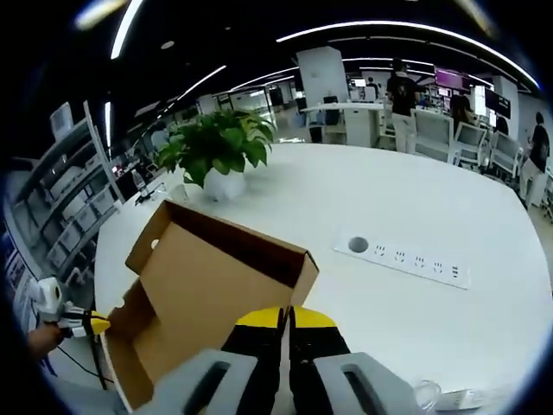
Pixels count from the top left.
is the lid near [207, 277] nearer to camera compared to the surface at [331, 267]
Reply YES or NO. YES
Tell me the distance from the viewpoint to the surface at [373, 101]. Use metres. Maybe 3.716 metres.
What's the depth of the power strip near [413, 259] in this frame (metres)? About 0.273 metres from the camera.
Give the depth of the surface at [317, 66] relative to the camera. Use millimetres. It's about 3722 millimetres away.
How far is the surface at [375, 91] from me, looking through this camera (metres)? About 3.570 metres.
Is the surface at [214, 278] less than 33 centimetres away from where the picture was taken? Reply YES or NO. YES
